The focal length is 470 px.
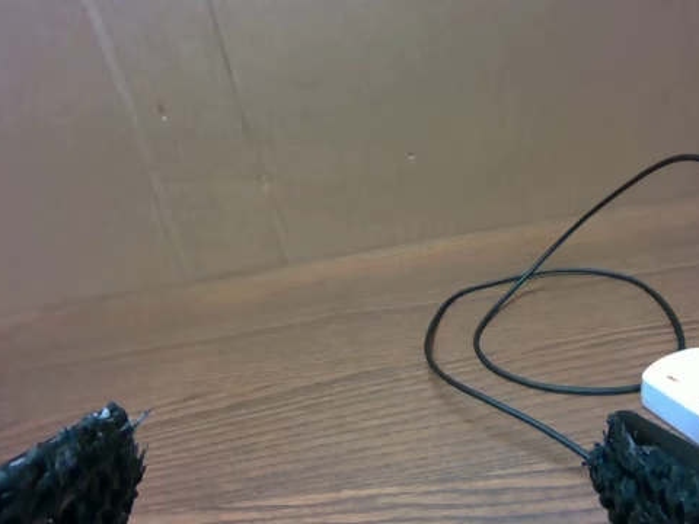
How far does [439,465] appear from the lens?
0.308 meters

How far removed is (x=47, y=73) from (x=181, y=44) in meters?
0.171

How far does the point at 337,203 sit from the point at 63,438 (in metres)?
0.559

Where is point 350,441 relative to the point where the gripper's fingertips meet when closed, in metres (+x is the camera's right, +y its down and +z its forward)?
(-0.005, 0.097, 0.251)

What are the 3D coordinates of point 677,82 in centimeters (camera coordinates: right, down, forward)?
(38.5, -21.1, 52.7)

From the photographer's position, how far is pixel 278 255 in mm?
664

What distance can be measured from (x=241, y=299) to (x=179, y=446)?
0.236 m

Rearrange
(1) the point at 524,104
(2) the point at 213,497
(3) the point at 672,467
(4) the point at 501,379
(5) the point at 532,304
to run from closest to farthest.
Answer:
(3) the point at 672,467 → (2) the point at 213,497 → (4) the point at 501,379 → (5) the point at 532,304 → (1) the point at 524,104

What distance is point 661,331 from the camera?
0.368m

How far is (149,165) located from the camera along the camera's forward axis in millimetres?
624

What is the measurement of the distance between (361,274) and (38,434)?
14.10 inches

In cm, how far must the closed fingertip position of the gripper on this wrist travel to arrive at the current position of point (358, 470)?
24.9

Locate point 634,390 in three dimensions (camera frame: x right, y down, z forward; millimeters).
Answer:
(201, 91, 320)

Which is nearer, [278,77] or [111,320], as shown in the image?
[278,77]

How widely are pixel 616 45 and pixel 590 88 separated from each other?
0.051 metres

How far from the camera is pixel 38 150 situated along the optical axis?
2.056ft

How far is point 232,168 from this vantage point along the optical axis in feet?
2.024

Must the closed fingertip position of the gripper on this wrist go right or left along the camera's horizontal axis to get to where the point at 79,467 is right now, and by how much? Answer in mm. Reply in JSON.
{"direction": "left", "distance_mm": 48}

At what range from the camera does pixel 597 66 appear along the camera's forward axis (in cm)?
52.8

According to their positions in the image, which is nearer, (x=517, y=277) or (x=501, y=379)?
(x=501, y=379)

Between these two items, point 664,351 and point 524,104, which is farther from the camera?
point 524,104

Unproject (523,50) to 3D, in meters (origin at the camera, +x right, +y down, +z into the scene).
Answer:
(0.200, -0.243, 0.528)

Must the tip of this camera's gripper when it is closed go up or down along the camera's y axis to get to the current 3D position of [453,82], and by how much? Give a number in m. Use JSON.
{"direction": "up", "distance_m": 0.247}

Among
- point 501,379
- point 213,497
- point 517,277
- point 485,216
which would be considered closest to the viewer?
point 213,497

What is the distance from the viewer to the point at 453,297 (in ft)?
1.590

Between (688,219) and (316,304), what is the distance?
440 millimetres

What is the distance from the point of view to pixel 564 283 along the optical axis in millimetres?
464
